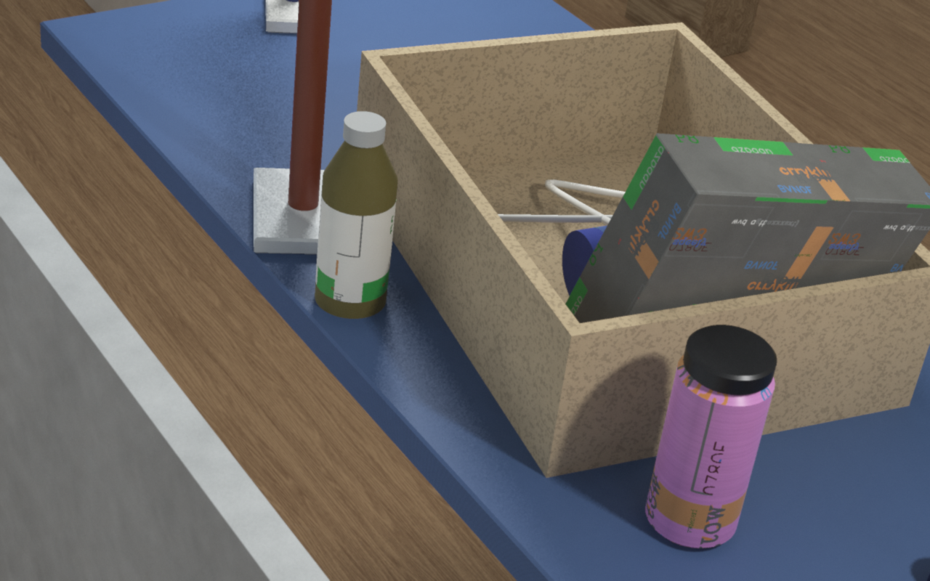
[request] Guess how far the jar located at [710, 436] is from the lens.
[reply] About 102 centimetres.
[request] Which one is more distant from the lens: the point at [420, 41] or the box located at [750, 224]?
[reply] The point at [420, 41].
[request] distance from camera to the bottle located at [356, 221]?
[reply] About 120 centimetres.
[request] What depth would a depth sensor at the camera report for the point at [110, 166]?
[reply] About 314 centimetres.
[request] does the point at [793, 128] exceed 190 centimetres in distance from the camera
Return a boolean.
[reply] False
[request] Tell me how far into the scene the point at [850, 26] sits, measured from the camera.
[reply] About 403 centimetres.
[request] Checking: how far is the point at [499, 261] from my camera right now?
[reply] About 115 centimetres.
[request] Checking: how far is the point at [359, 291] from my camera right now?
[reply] About 124 centimetres.
